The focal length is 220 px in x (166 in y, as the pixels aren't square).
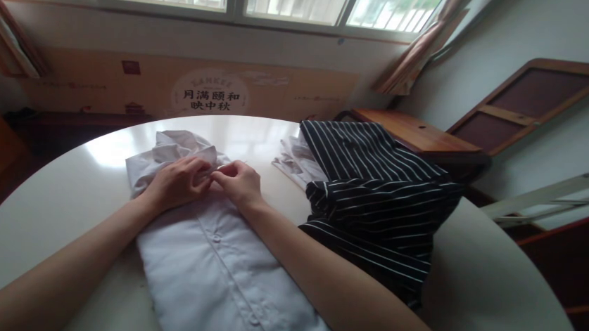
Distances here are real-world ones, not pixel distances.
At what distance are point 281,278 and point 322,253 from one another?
0.064m

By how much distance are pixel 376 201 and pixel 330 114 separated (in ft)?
5.448

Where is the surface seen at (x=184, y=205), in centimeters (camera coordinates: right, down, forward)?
(-15.4, 7.6, 29.0)

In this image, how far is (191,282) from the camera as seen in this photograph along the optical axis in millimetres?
212

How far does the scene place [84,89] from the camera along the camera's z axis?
1.089 metres

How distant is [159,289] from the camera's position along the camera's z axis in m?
0.197

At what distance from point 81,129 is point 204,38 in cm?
112.0

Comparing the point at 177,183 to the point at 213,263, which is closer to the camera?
the point at 213,263

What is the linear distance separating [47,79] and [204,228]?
5.380 ft

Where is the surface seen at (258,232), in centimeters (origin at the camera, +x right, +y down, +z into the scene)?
(-4.7, 11.7, 29.2)

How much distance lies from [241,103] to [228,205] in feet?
4.692

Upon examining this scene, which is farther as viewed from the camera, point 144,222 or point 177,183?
point 177,183

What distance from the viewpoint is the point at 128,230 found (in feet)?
0.720

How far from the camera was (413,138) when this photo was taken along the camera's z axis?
4.943 ft

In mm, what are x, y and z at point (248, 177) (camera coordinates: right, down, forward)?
(-67, 24, 319)

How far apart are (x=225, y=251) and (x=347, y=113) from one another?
5.395 ft

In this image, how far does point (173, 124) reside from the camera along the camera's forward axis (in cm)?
174.9

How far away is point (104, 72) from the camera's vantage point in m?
1.069

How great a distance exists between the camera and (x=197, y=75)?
130.7 centimetres

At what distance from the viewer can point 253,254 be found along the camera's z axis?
0.879 feet
